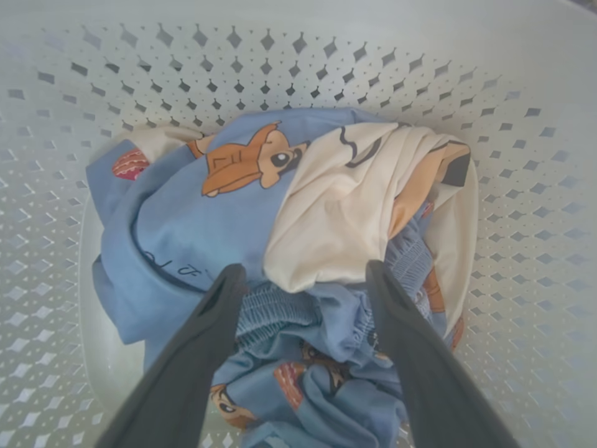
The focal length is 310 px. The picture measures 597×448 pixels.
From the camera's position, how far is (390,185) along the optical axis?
120 mm

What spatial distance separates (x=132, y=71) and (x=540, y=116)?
0.16 m

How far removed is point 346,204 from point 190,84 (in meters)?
0.08

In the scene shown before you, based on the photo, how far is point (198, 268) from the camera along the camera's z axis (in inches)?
4.60

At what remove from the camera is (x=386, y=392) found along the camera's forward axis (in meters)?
0.12

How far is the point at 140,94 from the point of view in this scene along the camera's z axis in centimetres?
13.1

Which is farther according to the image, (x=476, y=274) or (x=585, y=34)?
(x=476, y=274)

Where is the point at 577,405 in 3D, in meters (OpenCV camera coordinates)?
(0.121, 0.079, 0.124)

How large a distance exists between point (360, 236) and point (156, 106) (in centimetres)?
10.9

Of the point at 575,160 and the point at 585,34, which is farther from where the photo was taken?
the point at 575,160

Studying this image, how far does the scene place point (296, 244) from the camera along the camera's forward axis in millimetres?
105

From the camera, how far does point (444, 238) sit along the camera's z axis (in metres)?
0.16

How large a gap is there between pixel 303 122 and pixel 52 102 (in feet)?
0.33

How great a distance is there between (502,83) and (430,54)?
0.109 feet

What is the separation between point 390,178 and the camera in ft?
0.39

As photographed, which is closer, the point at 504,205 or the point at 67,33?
the point at 67,33

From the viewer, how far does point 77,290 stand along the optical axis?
0.16 meters

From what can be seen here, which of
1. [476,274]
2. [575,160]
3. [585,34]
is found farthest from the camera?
[476,274]

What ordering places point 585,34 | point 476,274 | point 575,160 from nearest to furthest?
point 585,34 → point 575,160 → point 476,274

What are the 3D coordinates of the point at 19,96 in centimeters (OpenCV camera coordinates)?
(-10.3, -4.7, 11.2)

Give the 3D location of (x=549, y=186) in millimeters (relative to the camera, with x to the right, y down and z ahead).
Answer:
(114, -17, 132)

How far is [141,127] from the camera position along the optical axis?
154mm

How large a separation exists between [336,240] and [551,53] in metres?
0.10
